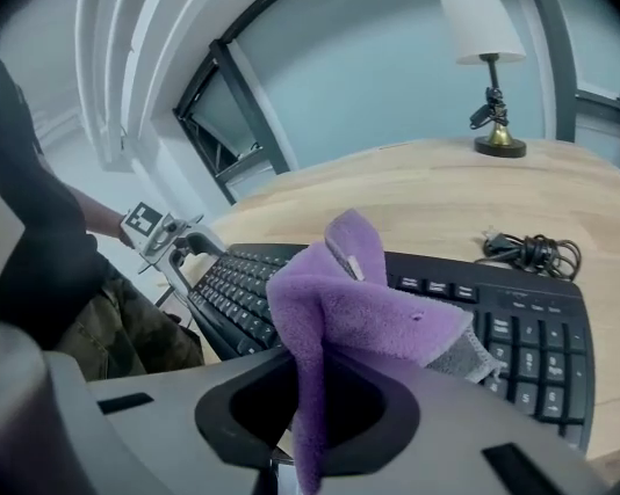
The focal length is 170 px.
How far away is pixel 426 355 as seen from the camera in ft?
0.247

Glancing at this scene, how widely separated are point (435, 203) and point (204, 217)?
1.996 meters

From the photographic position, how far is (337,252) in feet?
0.388

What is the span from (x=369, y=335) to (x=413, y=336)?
2.5cm

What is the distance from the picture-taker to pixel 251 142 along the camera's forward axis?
150.1cm

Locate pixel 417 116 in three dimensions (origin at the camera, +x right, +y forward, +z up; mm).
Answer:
(518, 671, 650)

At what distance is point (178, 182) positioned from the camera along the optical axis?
1562 millimetres

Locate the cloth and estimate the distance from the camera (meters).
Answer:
(366, 308), 0.093 meters

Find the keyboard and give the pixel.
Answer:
(494,308)

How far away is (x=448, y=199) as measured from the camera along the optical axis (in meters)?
0.204

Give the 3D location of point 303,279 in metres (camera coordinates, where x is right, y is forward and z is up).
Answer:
(-0.004, 0.104, -0.020)

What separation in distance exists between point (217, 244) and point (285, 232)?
5.43 inches

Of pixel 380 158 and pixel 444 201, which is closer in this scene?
pixel 444 201

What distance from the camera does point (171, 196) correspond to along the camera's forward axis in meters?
1.818

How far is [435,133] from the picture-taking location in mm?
675

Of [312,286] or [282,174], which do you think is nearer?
[312,286]

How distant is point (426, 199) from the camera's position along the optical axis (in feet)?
0.738

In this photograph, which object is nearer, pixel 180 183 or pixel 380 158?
pixel 380 158

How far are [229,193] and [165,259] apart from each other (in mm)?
1759
